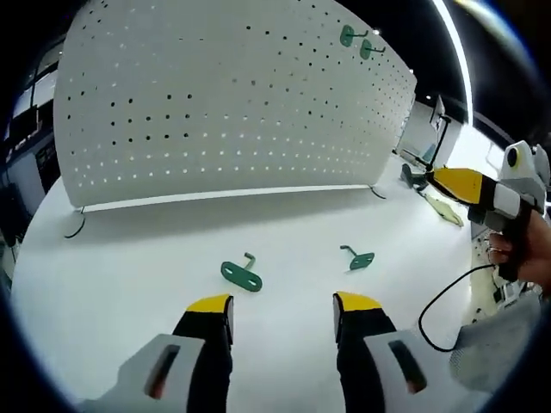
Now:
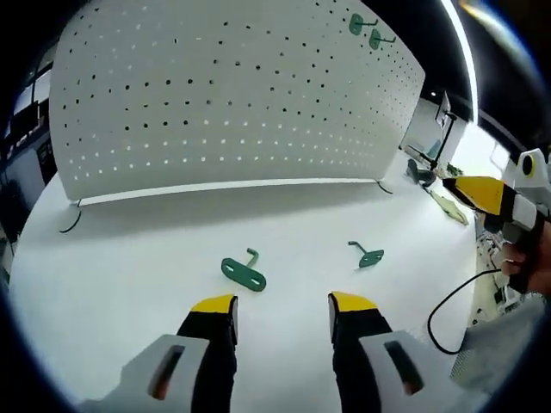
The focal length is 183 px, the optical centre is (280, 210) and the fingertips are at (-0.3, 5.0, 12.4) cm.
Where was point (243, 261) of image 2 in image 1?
[241, 264]
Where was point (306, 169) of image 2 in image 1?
[300, 178]
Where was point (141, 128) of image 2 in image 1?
[144, 140]
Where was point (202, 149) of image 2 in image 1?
[202, 160]
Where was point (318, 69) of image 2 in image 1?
[311, 82]
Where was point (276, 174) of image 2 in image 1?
[271, 182]
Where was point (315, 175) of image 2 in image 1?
[308, 183]
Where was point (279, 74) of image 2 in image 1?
[273, 88]
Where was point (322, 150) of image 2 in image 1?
[315, 159]
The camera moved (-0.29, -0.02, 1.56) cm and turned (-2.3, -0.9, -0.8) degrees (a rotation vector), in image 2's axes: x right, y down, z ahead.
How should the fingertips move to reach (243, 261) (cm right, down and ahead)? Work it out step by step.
Same point in image 1: (241, 264)
Lens distortion: small
Corrected for the turn = (241, 264) rotated by (2.3, 0.9, 0.8) degrees = (244, 255)
Shift in y = 255 - 261 = -6 px, too small to triangulate
Depth: about 17.8 cm
Right of the camera: about -3.7 cm
Down from the camera: about 5.2 cm
Offset = (right, down, depth) - fingertips = (-3.7, 5.2, 17.8) - (-0.3, 5.0, 12.4) = (-3.4, 0.2, 5.4) cm
Between the fingers? no
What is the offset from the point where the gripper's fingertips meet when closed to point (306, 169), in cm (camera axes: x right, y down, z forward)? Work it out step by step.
Same point in image 1: (300, 178)
Lens distortion: small
Corrected for the turn = (300, 178) rotated by (2.3, 0.9, 0.8) degrees = (304, 171)
Shift in x = 304 - 306 = -2 px, too small to triangulate
Depth: about 32.0 cm
Right of the camera: about 4.8 cm
Down from the camera: about -7.3 cm
Offset = (right, down, depth) - fingertips = (4.8, -7.3, 32.0) - (-0.3, 5.0, 12.4) = (5.1, -12.3, 19.6) cm
Between the fingers? no
